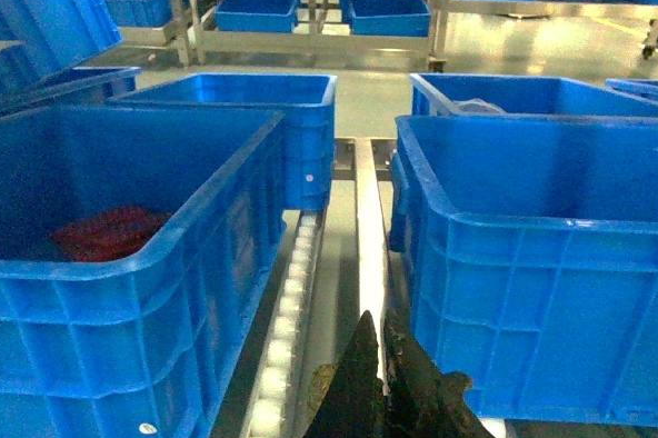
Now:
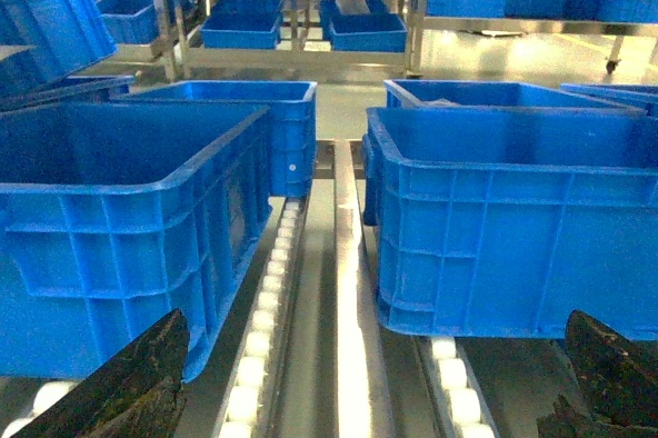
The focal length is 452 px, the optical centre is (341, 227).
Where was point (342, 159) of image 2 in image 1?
[364, 160]
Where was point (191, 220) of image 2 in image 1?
[181, 290]
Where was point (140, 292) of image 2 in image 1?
[114, 390]
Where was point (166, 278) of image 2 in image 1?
[147, 371]
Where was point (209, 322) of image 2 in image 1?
[208, 397]
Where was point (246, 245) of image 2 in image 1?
[255, 277]
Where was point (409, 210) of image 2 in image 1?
[458, 273]
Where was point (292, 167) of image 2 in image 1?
[309, 177]
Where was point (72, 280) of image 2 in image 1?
[26, 374]
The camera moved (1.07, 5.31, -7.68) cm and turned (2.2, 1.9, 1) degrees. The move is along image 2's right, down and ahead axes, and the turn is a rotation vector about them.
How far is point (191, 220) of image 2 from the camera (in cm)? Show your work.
Same point in image 1: (181, 290)
Lens distortion: small
Without the rotation = (181, 290) rotated by (-2.2, -1.9, -1) degrees = (164, 312)
Disparity in y = 312 - 220 = 92 px
Pixels from centre = 312 - 227 = 85 px
Depth = (focal length * move down - pixels from centre * move ahead) / disparity = (452 * 5.31 - 85 * (-7.68)) / 92 = (2400.12 - (-652.8)) / 92 = 3052.92 / 92 = 33.2 cm
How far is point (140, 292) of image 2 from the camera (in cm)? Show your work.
Same point in image 1: (114, 390)
Lens distortion: small
Without the rotation = (114, 390) rotated by (-2.2, -1.9, -1) degrees = (94, 417)
Disparity in y = 417 - 292 = 125 px
Pixels from centre = 417 - 227 = 190 px
Depth = (focal length * move down - pixels from centre * move ahead) / disparity = (452 * 5.31 - 190 * (-7.68)) / 125 = (2400.12 - (-1459.2)) / 125 = 3859.32 / 125 = 30.9 cm
